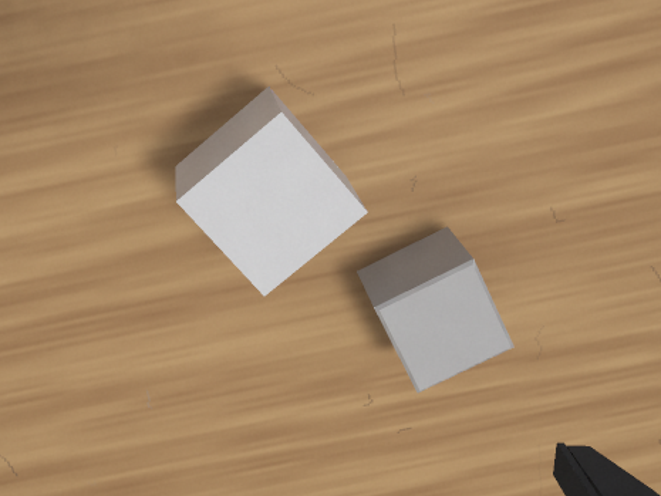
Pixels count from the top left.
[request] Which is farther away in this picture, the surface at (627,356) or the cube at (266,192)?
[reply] the surface at (627,356)
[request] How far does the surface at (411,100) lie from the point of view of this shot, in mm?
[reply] 332 millimeters
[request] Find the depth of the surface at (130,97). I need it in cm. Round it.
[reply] 32 centimeters
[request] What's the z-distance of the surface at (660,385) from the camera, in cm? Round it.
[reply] 38 centimeters
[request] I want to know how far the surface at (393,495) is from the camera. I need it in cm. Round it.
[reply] 38 centimeters
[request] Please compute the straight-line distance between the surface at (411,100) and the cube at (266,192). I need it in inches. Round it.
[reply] 3 inches
